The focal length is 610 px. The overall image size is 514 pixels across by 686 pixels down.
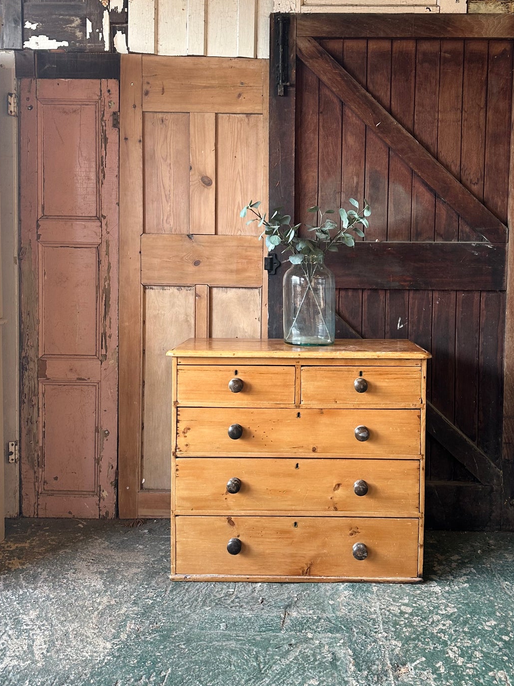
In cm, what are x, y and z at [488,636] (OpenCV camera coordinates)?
(78, 99, 207)

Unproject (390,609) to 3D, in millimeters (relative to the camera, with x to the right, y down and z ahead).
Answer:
(488, 963, 2239)

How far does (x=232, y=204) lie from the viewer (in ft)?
9.42

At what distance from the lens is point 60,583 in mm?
2478

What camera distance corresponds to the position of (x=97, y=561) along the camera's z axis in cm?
264

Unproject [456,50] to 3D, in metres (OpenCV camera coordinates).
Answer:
(0.91, -1.34, 2.66)

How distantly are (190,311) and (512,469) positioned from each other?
170 cm

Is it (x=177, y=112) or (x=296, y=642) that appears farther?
(x=177, y=112)

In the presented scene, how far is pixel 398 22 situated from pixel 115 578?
266 centimetres

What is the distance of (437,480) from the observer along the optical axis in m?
2.88

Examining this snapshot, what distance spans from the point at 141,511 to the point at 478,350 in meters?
1.79

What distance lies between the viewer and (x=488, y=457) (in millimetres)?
2846

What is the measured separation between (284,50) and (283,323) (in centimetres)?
125

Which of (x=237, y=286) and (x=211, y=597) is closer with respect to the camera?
(x=211, y=597)

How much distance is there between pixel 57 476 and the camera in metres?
3.06

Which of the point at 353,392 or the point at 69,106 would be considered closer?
the point at 353,392

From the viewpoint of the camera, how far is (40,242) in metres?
2.97

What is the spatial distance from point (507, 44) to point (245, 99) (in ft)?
4.04

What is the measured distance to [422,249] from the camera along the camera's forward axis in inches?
108

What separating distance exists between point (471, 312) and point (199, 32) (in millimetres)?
1824

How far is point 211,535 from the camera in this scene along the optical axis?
2450 mm
